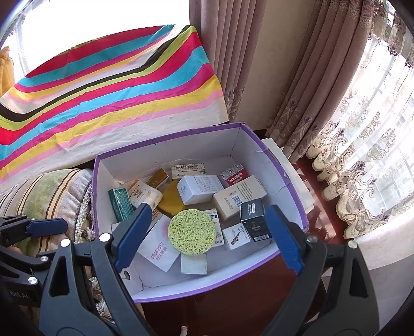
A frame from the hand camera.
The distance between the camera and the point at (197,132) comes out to 0.294 meters.
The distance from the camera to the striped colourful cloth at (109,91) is 0.367 meters.
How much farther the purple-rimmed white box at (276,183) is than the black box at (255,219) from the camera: 0.047 meters.
